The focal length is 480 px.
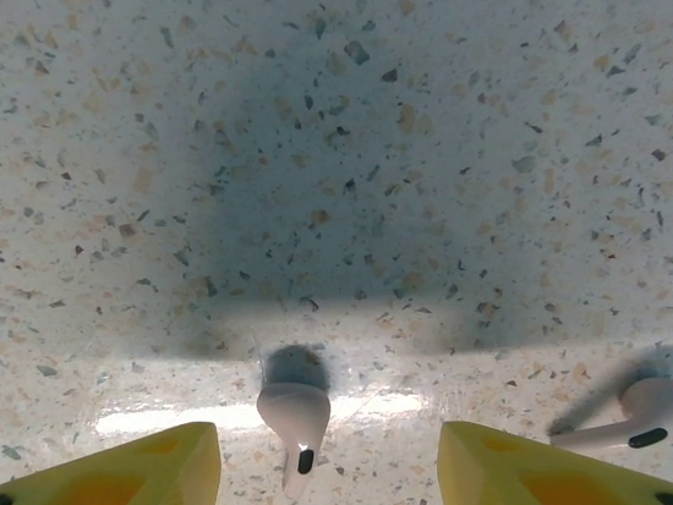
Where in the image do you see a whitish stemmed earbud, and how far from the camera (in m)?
(293, 415), 0.100 m

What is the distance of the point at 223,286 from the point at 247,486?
5.4 centimetres

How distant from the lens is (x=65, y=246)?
3.94 inches

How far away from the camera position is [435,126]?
9.6 centimetres

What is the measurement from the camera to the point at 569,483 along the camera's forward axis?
7.0 cm

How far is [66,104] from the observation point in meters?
0.092

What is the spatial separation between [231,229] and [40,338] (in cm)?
5.2

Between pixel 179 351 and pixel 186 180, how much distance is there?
0.129 feet

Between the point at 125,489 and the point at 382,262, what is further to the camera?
the point at 382,262

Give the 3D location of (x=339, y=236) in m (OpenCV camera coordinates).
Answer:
(0.001, -0.003, 0.102)

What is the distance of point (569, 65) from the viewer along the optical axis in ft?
0.308

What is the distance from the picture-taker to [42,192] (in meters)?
0.097

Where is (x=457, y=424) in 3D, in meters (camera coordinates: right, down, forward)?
(0.022, 0.031, 0.086)

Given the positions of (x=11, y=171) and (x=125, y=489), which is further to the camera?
(x=11, y=171)

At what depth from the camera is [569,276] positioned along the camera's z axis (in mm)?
106

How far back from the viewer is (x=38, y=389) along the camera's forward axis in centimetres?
10.9

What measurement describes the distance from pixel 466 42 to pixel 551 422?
0.089m
